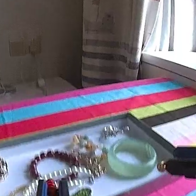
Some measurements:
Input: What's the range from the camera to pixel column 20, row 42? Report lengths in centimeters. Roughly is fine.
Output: 110cm
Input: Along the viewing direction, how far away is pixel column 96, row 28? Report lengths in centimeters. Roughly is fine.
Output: 99cm
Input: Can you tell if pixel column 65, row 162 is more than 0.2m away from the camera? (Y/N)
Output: Y
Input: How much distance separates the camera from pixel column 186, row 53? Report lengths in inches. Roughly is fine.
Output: 37in
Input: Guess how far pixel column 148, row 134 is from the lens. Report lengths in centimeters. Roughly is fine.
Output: 38cm
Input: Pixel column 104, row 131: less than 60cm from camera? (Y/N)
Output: Y
